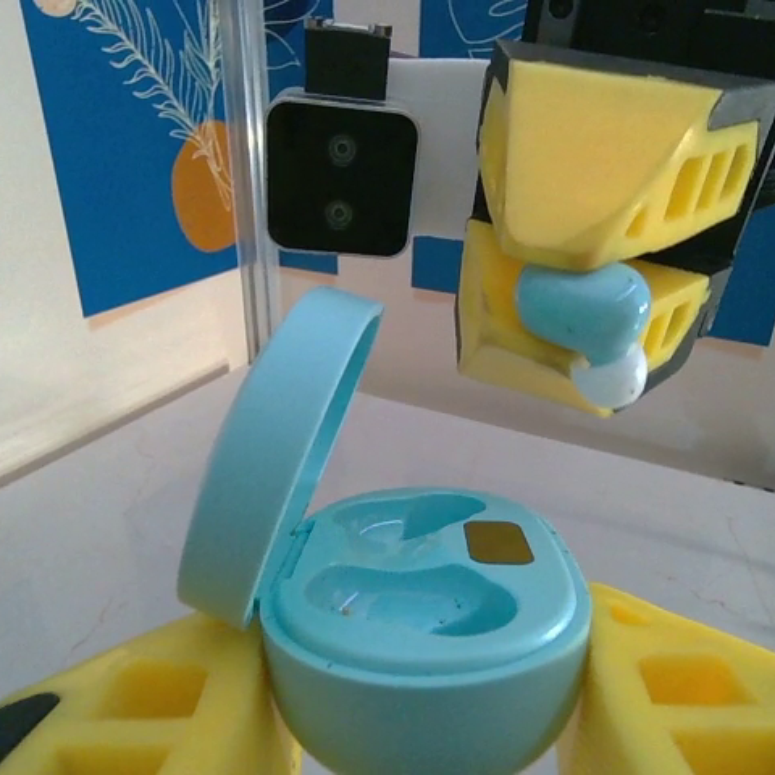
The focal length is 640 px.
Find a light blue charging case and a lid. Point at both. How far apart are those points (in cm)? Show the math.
Light blue charging case: pixel (427, 612), depth ≈ 7.7 cm
Lid: pixel (273, 448), depth ≈ 6.8 cm
Gap in the image plane ≈ 2.7 cm
Depth gap = 7.7 - 6.8 = 0.9 cm
Total distance = √(gap in the image plane² + depth gap²) = √(2.7² + 0.9²) = 2.8 cm
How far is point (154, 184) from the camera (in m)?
0.726
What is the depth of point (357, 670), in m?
0.064
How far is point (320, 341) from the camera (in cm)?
7.4
